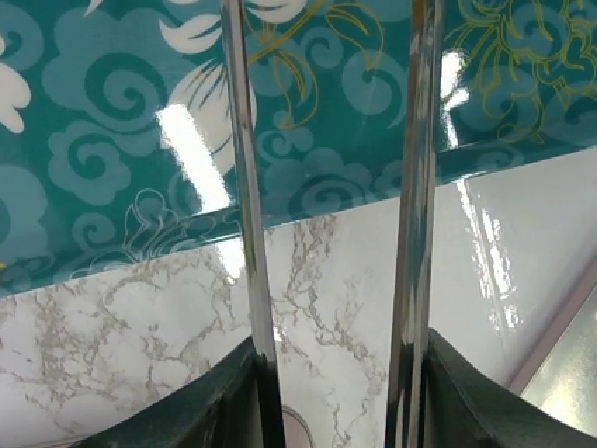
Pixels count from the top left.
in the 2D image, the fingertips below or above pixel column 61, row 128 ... below
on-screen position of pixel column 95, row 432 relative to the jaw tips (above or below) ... below
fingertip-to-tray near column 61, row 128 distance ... 13 cm
